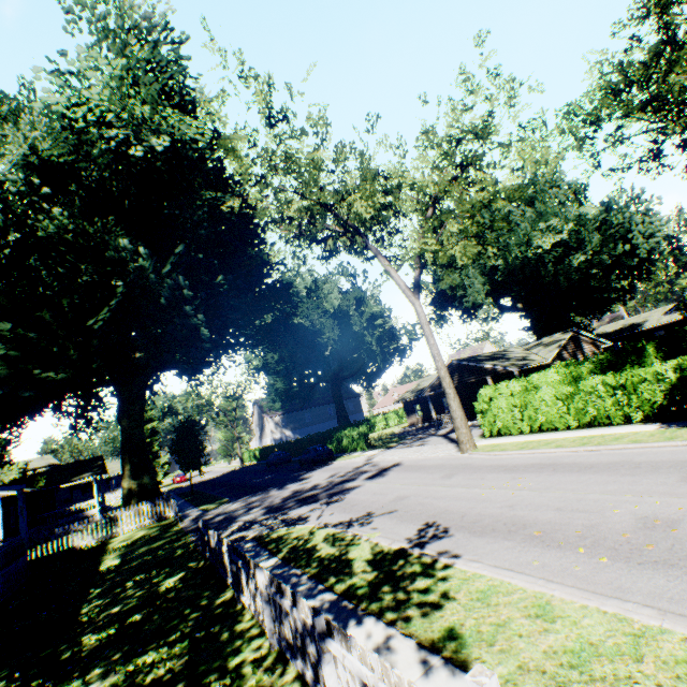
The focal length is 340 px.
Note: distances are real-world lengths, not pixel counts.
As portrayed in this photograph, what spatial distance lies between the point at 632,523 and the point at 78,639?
13.0 metres

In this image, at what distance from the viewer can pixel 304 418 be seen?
65375 mm

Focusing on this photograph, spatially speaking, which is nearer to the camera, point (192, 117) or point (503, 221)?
point (503, 221)

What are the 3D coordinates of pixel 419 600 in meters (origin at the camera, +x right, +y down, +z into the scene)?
(1.33, 4.53, 6.05)

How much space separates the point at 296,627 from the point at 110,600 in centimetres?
942

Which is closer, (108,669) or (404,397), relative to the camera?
(108,669)

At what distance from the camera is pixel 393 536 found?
963cm

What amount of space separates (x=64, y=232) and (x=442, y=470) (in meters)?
21.3

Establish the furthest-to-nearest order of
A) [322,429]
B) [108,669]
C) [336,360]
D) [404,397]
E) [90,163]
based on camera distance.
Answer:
[322,429] > [336,360] > [404,397] > [90,163] > [108,669]

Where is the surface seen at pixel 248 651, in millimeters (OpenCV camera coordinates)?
(-1691, 5473, 6113)

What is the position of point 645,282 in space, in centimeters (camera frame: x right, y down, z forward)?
(6983, -1401, 7938)

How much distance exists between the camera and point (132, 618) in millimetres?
8711

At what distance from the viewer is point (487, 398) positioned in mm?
21062

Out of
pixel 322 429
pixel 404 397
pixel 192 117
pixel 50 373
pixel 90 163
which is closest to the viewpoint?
pixel 90 163

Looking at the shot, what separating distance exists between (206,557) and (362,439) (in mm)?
21789

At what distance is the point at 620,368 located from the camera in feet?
78.9

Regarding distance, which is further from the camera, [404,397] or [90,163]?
[404,397]

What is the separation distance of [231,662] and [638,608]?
20.9ft

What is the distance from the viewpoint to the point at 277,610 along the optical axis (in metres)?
5.69

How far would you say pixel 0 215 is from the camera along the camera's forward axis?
1555cm

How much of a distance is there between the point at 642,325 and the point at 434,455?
155 ft

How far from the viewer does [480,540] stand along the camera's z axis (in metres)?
7.94

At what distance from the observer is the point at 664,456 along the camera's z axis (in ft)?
32.9
